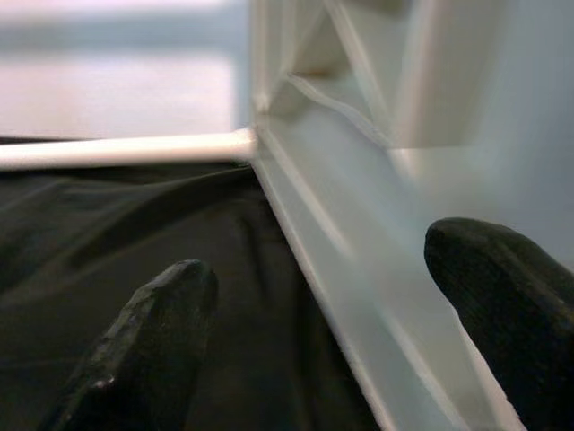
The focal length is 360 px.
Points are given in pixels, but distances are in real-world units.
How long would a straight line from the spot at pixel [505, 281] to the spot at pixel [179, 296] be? Estimated: 0.066 meters.
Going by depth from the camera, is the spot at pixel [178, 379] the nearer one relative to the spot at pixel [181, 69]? Yep
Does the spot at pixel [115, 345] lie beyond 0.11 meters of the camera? Nope
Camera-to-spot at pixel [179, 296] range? Looks like 0.079 meters.
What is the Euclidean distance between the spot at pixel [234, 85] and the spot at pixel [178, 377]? Somewhere around 0.532 meters.
